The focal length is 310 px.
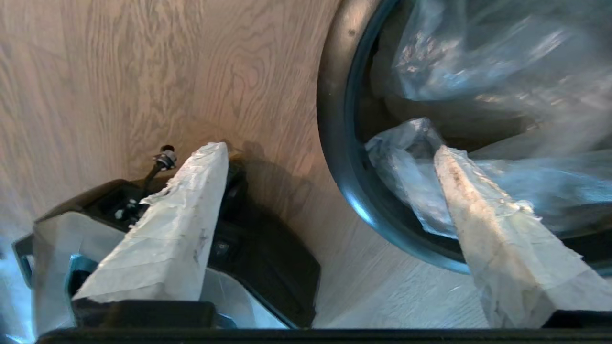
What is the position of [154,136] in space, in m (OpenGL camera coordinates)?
(-0.321, 0.074, -0.641)

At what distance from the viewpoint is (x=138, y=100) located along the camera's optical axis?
1.977 feet

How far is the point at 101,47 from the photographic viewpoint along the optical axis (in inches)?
22.01

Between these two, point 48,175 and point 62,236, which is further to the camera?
point 48,175

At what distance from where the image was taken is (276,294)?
1.416 ft

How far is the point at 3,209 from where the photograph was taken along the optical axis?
0.93 metres

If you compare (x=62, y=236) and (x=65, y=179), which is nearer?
(x=62, y=236)

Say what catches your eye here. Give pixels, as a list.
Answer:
- clear trash bag (478,62)

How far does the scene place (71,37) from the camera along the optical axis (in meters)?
0.56

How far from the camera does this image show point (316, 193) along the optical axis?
60.6 cm

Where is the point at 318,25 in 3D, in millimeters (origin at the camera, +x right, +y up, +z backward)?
(16, 219, -457)

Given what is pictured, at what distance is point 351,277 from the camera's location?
0.70m

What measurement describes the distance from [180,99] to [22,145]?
19.59 inches

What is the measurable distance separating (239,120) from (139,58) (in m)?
0.21

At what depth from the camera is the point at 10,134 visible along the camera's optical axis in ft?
2.40

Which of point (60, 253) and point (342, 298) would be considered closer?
point (60, 253)

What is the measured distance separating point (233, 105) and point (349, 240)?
35.8 cm

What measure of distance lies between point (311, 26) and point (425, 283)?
1.829 ft
